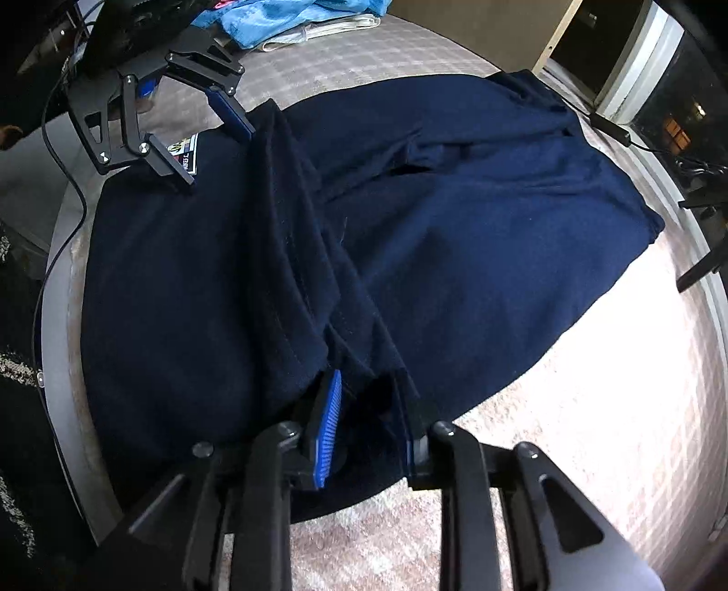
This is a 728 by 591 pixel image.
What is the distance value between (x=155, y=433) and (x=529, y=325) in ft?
0.706

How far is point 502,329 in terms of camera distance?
14.2cm

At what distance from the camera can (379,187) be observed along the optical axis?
0.154 metres

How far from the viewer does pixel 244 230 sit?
14.0 cm

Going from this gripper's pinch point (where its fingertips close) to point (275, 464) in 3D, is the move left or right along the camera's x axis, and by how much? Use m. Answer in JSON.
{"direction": "left", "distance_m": 0.024}

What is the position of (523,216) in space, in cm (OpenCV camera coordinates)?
(10.9, -6.3, 16.5)

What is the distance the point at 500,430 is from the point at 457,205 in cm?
13.1

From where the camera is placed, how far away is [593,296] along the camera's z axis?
150mm

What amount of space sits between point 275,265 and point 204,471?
3.73 inches

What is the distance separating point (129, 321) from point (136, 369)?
2.9 centimetres

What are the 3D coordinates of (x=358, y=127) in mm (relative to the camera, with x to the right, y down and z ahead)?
(-5, -124, 165)

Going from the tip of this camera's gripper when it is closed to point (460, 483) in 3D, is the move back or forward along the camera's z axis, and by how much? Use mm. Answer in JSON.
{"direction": "back", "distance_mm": 75}

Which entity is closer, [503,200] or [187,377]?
[187,377]

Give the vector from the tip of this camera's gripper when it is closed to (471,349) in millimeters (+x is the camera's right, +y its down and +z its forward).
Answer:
(54, -14, 9)

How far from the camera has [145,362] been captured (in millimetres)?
116

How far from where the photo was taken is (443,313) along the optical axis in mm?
140

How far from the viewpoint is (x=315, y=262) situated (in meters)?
0.132

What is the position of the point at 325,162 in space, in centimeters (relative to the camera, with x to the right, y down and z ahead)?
(-2.5, -8.9, 15.6)

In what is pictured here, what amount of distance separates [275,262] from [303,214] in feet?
0.104

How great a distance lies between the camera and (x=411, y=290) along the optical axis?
141 mm

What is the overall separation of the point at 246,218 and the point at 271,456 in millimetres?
126

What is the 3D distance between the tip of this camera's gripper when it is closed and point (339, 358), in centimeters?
1.9

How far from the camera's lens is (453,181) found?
156mm

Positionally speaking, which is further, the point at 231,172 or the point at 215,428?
the point at 231,172
